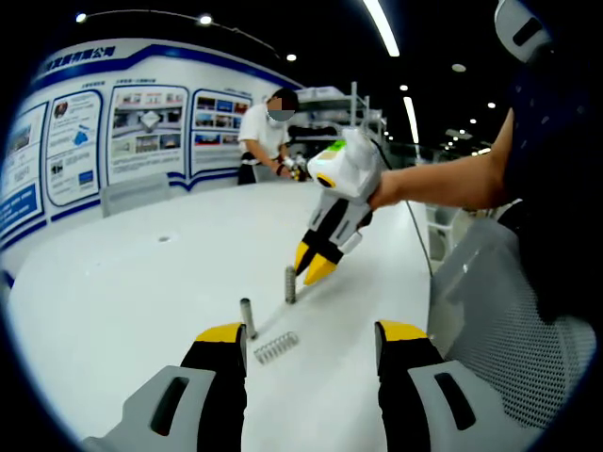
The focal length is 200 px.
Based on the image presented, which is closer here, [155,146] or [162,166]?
[155,146]

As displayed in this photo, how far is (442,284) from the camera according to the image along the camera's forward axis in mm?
291

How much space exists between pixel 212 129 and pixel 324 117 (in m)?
1.847

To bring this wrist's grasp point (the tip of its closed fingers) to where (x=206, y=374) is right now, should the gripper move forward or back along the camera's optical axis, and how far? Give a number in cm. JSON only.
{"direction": "back", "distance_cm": 6.3}

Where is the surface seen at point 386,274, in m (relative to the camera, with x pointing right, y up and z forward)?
(0.155, -0.083, 0.357)

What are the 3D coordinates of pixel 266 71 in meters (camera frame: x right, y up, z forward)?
(-0.631, 2.500, 2.327)

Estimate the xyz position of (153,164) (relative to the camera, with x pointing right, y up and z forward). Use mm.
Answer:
(-1622, 708, 1561)

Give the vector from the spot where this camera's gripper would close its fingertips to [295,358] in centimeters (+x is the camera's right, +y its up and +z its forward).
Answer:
(-1.6, -8.1, 7.1)

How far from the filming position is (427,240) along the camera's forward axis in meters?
0.530

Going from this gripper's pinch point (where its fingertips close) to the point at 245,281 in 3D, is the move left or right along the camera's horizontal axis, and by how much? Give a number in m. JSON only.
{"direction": "left", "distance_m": 0.107}

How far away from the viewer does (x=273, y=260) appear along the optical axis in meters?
0.392

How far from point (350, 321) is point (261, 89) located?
3219mm

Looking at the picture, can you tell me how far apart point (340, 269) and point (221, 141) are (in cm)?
251.4

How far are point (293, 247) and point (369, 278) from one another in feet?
0.619

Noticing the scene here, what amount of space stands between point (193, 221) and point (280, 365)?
1.830ft

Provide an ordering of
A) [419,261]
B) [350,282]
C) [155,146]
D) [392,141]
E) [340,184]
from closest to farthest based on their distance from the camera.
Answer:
[340,184], [350,282], [419,261], [155,146], [392,141]

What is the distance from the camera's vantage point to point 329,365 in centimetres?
17.9

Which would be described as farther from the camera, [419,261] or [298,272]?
[419,261]

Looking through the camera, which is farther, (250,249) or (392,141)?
(392,141)

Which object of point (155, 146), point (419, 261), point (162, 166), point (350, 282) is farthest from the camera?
point (162, 166)

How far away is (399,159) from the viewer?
4.404m

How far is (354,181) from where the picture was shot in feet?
0.706

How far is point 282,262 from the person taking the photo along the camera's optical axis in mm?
388

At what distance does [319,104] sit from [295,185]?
174.0cm

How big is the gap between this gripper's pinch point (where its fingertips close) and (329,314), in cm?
15.4

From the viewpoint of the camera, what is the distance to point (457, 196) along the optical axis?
0.246 metres

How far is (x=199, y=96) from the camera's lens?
1711 millimetres
